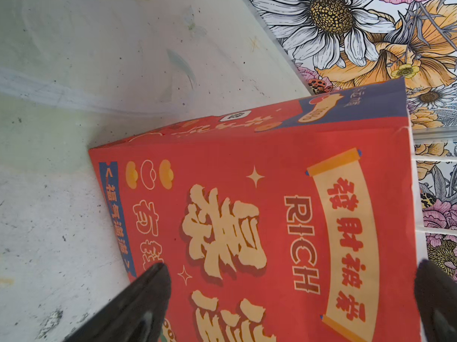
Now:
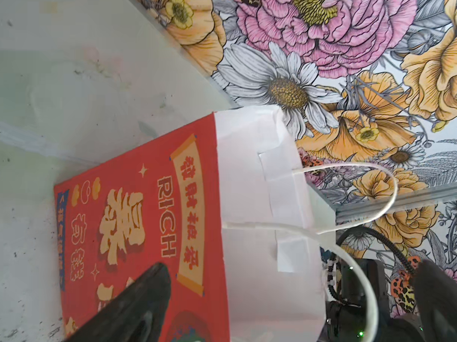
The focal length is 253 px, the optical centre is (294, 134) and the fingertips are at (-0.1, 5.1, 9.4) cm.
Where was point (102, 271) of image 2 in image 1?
[196, 277]
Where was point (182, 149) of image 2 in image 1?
[331, 166]
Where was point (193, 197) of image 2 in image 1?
[354, 237]
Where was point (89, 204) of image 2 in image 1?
[158, 191]
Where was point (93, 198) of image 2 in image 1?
[163, 186]
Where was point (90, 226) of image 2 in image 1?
[165, 220]
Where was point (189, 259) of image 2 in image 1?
[348, 309]
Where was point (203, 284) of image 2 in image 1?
out of view
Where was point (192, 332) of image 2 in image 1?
out of view
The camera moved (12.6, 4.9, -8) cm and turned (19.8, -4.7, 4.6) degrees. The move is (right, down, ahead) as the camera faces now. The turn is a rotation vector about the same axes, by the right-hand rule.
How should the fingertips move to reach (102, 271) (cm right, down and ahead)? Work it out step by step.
Match in image 1: (196, 277)
Lens distortion: small
Corrected for the turn = (196, 277) rotated by (-19.8, 4.7, -4.6) degrees = (210, 430)
Disparity in y = 430 − 271 = 159 px
Pixels from centre = 430 − 134 = 296 px
Depth = (focal length × move down − pixels from centre × move ahead) ÷ disparity = (253 × 4.9 − 296 × (-8)) ÷ 159 = (1239.7 − (-2368)) ÷ 159 = 3607.7 ÷ 159 = 22.7 cm
Right of the camera ≈ -17.2 cm
Down from the camera ≈ 11.6 cm
Offset = (right, down, depth) − fingertips = (-17.2, 11.6, 22.7) − (-0.1, 5.1, 9.4) = (-17.1, 6.5, 13.3) cm
If I closed now, would that point be between the fingertips? no
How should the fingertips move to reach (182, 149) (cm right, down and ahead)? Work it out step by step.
Match in image 1: (331, 166)
Lens distortion: small
Corrected for the turn = (331, 166) rotated by (-19.8, 4.7, -4.6) degrees = (365, 260)
Disparity in x = 365 − 182 = 183 px
Pixels from centre = 365 − 294 = 71 px
Depth = (focal length × move right − pixels from centre × move ahead) ÷ disparity = (253 × 12.6 − 71 × (-8)) ÷ 183 = (3187.8 − (-568)) ÷ 183 = 3755.8 ÷ 183 = 20.5 cm
Right of the camera = (x − centre x) × depth ÷ focal length = (182 − 294) × 20.5 ÷ 253 = -9.1 cm
Down from the camera = (y − centre y) × depth ÷ focal length = (149 − 134) × 20.5 ÷ 253 = 1.2 cm
Offset = (right, down, depth) − fingertips = (-9.1, 1.2, 20.5) − (-0.1, 5.1, 9.4) = (-9.0, -3.9, 11.1) cm
If I closed now, would that point be between the fingertips? no
